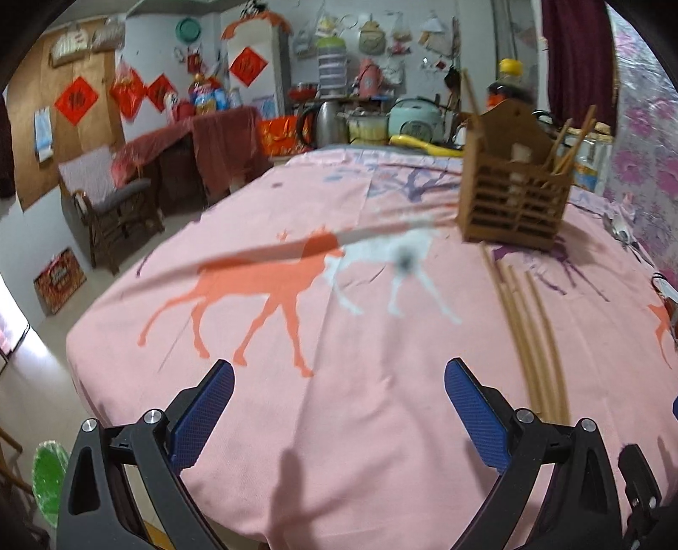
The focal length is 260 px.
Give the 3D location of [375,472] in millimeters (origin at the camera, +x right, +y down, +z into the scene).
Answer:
(20, 107, 111)

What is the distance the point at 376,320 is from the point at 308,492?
5.45 inches

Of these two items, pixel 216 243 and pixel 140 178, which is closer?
pixel 216 243

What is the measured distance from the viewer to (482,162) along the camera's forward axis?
0.244 m

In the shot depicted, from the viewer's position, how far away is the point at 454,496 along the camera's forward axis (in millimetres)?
93

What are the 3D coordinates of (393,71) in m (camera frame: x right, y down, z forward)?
(0.476, -1.814, 1.762)

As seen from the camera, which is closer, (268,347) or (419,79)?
(268,347)

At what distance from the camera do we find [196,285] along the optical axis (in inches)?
9.83

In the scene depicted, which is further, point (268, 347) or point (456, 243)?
point (456, 243)

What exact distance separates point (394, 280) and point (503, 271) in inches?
5.06

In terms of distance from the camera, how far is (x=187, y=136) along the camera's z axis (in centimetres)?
124.7

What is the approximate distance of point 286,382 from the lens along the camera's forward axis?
164mm

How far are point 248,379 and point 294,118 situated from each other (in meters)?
2.097

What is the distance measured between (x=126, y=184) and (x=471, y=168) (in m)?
2.088

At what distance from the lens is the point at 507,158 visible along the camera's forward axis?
0.881 feet

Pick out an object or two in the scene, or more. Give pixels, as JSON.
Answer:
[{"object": "chair", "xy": [109, 203]}]

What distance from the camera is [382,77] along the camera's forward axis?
172.0 cm

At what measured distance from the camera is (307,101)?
182.7cm
